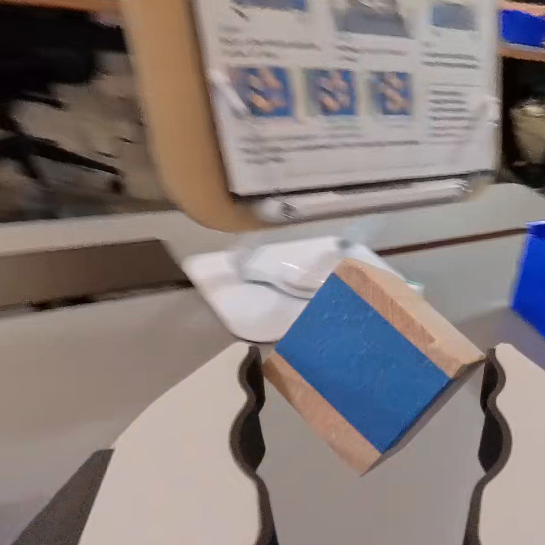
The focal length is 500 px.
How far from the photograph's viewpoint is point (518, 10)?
2461 mm

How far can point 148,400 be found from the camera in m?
0.41

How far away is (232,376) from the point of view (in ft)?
0.37

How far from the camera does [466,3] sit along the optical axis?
478 mm

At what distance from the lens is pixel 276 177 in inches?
15.83

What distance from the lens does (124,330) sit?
0.49 meters

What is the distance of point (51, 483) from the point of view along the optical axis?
34.1cm

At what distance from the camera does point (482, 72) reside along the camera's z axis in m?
0.49
